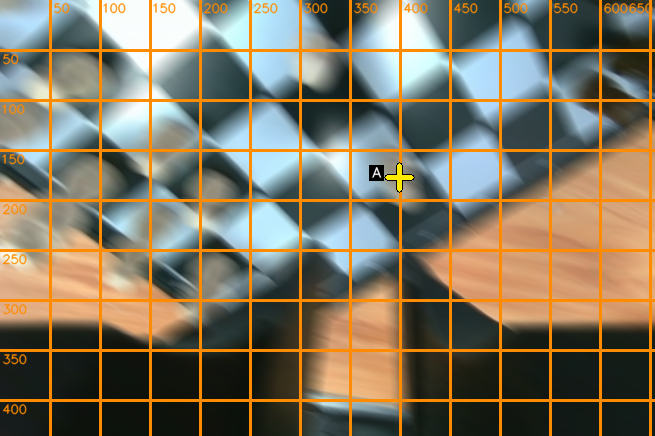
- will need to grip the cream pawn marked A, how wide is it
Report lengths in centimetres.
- Approx. 1.3 centimetres
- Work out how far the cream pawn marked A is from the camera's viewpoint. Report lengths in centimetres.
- Approx. 17.4 centimetres
